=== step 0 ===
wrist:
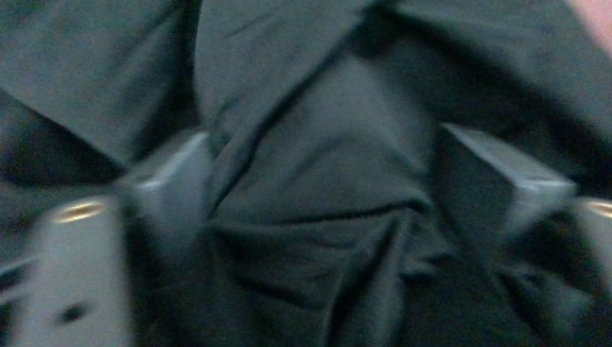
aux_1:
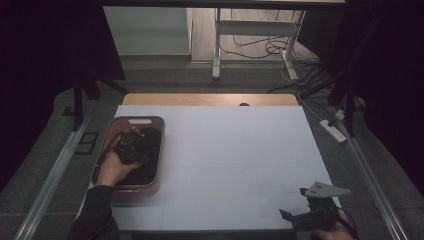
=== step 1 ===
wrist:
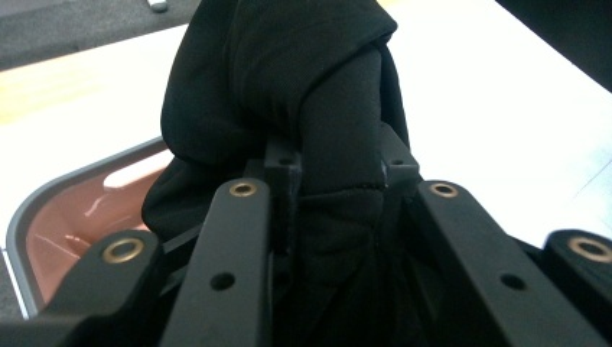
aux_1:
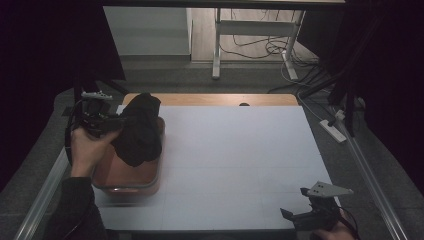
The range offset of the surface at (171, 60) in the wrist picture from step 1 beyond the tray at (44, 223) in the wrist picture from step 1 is 19 centimeters.
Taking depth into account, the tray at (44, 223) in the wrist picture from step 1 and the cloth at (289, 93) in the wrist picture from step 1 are 23 centimeters apart.
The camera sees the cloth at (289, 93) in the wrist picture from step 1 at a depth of 9 centimeters.
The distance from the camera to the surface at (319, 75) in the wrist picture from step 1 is 9 centimeters.
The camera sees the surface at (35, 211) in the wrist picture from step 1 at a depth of 21 centimeters.
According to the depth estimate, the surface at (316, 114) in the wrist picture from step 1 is 9 centimeters from the camera.
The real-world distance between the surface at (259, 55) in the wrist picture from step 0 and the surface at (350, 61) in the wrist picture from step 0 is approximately 3 centimeters.
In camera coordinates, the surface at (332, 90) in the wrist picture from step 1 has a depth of 9 centimeters.
